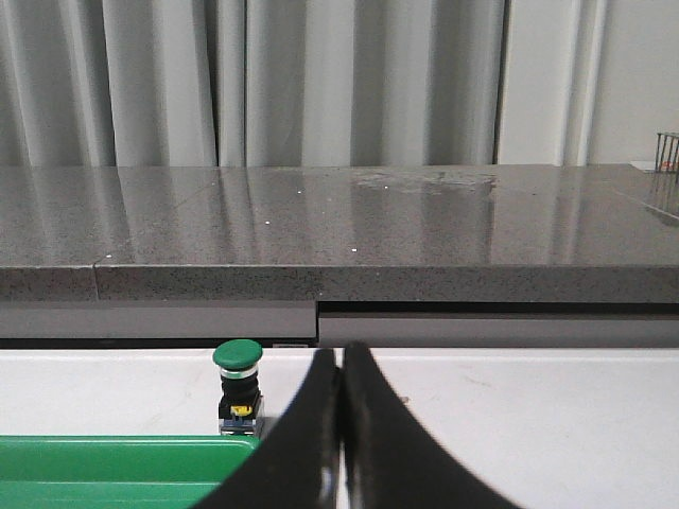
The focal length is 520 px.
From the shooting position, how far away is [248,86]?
103.8 centimetres

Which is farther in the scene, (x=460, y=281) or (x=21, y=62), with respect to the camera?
(x=21, y=62)

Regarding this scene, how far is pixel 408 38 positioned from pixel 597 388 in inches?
29.15

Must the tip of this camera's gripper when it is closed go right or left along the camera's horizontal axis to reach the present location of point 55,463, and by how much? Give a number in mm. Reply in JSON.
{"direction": "left", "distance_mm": 206}

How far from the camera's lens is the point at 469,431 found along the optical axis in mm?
434

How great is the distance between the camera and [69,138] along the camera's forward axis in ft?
3.656

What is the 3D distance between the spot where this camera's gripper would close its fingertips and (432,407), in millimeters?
374

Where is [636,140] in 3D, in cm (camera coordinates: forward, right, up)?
(102.3, 58.2, 19.7)

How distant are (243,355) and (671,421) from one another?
364 millimetres

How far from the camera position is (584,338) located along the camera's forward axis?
559 millimetres

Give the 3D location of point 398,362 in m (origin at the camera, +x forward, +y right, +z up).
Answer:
(0.538, 0.064, -0.123)

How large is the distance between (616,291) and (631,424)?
139 millimetres

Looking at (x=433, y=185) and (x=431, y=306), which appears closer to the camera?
(x=431, y=306)

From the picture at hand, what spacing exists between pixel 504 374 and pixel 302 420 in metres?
0.476

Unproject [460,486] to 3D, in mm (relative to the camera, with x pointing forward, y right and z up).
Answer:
(64, 15, -30)

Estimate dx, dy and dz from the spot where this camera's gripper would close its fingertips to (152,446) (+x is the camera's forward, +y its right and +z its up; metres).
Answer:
(0.264, -0.136, -0.116)

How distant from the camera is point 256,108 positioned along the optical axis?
41.41 inches

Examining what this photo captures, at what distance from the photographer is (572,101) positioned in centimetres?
100.4

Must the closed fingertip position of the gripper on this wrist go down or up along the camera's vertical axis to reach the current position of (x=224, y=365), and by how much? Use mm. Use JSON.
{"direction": "down", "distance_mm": 61}

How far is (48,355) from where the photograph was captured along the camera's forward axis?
0.557 meters

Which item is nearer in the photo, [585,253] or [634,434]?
[634,434]

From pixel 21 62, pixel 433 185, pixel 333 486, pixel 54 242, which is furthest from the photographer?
pixel 21 62

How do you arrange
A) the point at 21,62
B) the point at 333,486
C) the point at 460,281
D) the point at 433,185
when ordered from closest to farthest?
the point at 333,486 → the point at 460,281 → the point at 433,185 → the point at 21,62

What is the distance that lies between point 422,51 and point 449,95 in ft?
0.332

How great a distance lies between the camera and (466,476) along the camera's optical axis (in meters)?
0.067

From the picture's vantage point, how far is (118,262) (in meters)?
0.544

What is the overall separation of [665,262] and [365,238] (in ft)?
1.019
